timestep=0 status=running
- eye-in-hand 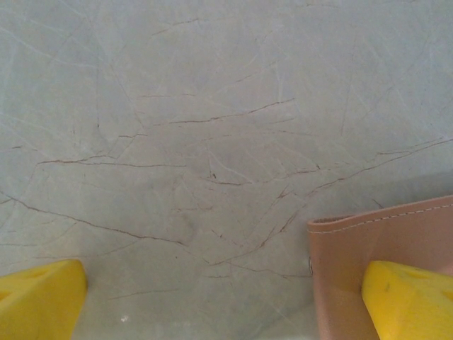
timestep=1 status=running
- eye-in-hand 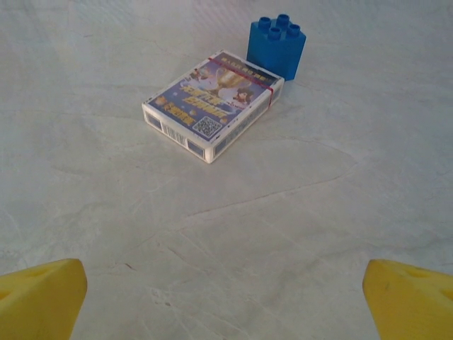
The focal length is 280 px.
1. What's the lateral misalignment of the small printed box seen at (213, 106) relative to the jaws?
Left: 0.7 centimeters.
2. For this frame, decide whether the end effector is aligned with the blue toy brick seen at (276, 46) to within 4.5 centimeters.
Nope.
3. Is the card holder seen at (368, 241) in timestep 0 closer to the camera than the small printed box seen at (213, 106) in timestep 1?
Yep.
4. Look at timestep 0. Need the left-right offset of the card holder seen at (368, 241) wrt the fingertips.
Right: 4.8 centimeters.
